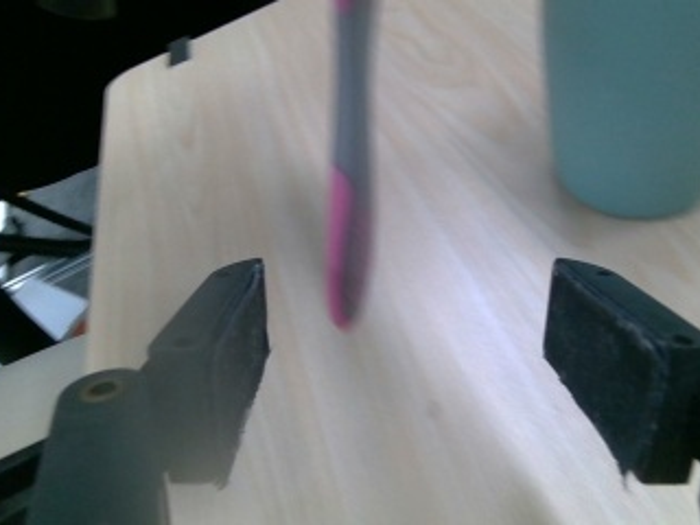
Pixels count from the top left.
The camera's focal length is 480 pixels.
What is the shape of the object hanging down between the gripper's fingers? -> It is long and thin, like a handle, with a rounded lower end.
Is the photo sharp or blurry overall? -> Somewhat blurry
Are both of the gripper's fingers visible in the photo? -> Yes, one finger is on the left and the other is on the right.
How far does the cup at (657, 99) sit from the point at (504, 114)? Answer in centimeters. -> 11.7
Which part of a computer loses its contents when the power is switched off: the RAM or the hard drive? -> The RAM
How far is the cup at (657, 99) from me, looking through this camera? Answer in centimeters. -> 14.7
